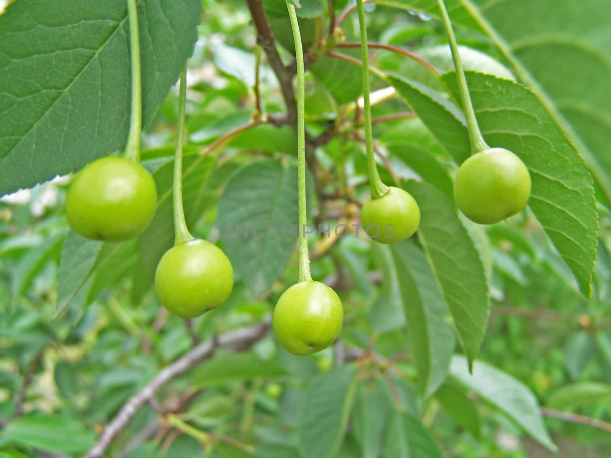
Prompt: I'm wondering how far the green leaf at (x=543, y=165) is from the berry stem at (x=178, y=170). Use centimetres.
Response: About 5.6 cm.

Prompt: Could you tell me how far apart the surface at (x=501, y=7) and the unripe green cherry at (x=111, y=200) really are (centimetres)?
Response: About 6.1 cm.

Prompt: How far is the berry stem at (x=178, y=170) from where the picture was taken (centimetres)?
Response: About 9.7 cm.

Prompt: distance camera the unripe green cherry at (x=111, y=200)
Use centimetres.
Response: About 8.6 cm.

Prompt: What is the depth value of the green leaf at (x=543, y=165) (centimetres)?
Response: About 10.2 cm.

Prompt: What distance is the surface at (x=501, y=7) from the camera at (centimetres)?
Response: About 9.6 cm.

Prompt: What's the z-distance of the surface at (x=166, y=289) from the camera (centimetres)?
Response: About 9.5 cm.

Prompt: Distance between the surface at (x=48, y=162) and the surface at (x=166, y=289) please
Use centimetres.
Response: About 2.7 cm.

